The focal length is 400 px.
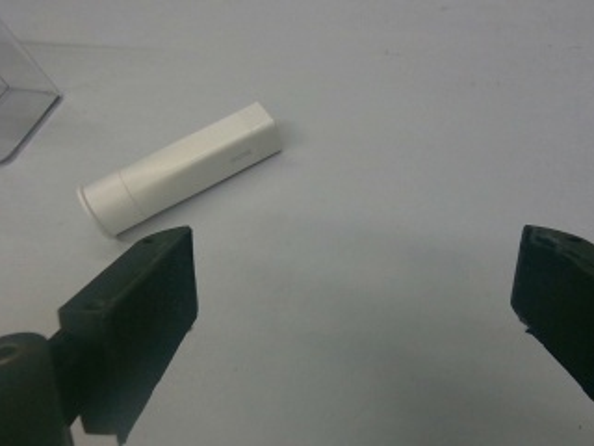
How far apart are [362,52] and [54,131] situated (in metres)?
0.179

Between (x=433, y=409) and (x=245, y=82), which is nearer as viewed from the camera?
(x=433, y=409)

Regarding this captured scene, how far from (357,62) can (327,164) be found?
2.91 inches

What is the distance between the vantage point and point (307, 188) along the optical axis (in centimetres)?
18.3

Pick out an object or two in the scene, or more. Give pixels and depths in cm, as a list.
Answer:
- tube [182, 168]: 17.5 cm

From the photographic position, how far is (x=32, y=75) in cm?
25.4

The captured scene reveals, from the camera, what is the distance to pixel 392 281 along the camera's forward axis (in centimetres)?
15.3

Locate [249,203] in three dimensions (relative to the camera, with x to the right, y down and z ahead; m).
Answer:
(-0.021, -0.009, 0.184)

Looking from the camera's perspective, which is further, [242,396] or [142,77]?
[142,77]

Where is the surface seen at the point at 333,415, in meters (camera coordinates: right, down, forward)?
(0.012, 0.064, 0.132)

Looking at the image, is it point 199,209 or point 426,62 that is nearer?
point 199,209

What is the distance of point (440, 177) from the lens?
174mm

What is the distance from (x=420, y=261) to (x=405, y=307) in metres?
0.020

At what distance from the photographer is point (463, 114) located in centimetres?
19.1

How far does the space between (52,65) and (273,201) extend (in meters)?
0.195

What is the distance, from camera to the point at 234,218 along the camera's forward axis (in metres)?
0.180

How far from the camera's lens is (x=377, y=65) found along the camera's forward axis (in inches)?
8.60

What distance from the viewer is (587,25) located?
0.210m
